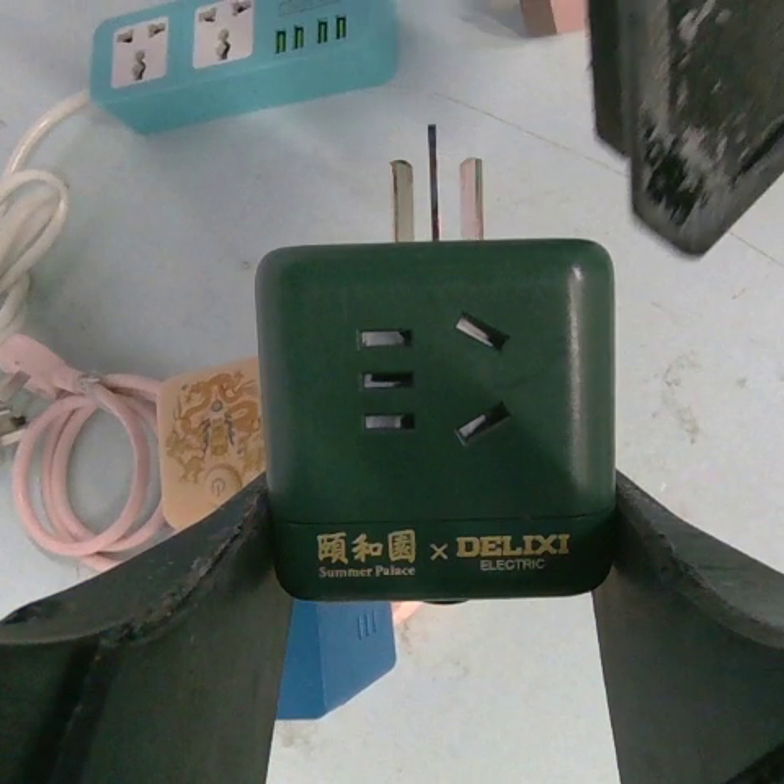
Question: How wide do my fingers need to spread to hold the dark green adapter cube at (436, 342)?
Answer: approximately 5.4 cm

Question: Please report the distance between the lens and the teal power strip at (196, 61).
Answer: approximately 34.2 cm

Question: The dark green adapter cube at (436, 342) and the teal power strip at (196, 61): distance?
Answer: approximately 31.0 cm

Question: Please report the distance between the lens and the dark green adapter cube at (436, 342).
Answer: approximately 10.5 cm

